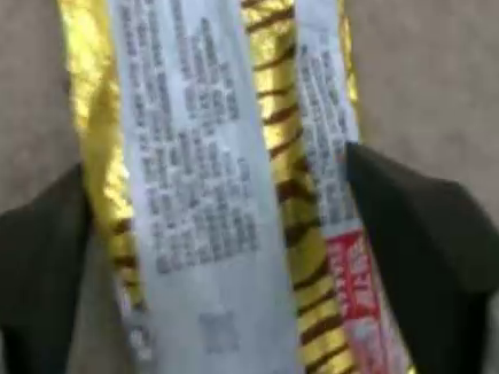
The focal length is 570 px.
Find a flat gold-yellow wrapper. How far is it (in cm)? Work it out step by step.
Location: (179, 8)
Edge pixels: (82, 156), (357, 88)
Size in pixels = √((357 − 82)² + (156 − 88)²) = 283 px
Physical size ≈ 7.1 cm
Distance = focal length × physical size ÷ size in pixels = 570 × 7.1 ÷ 283 = 14.3 cm
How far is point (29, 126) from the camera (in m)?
0.144
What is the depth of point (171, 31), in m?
0.145
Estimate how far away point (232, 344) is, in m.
0.138
